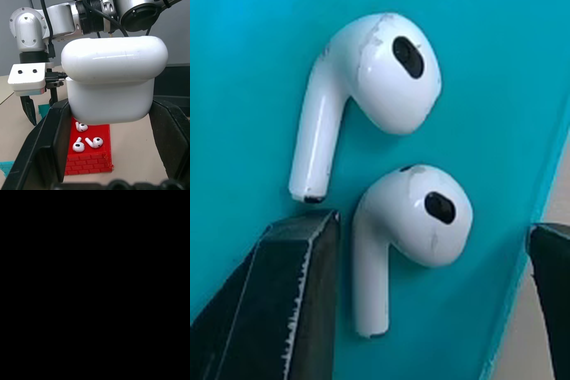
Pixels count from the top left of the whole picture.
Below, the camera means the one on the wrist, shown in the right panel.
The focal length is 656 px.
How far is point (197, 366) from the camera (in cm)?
6.9
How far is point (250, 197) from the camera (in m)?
0.101
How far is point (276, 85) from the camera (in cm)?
9.8
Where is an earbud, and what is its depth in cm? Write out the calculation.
Pixel: (408, 225)
Endpoints: (354, 283), (454, 180)
Size in the image = sqrt((454 - 354)^2 + (283 - 180)^2) = 144 px
True size ≈ 2.3 cm
Depth = focal length * true size / size in the image = 656 * 2.3 / 144 = 10.5 cm
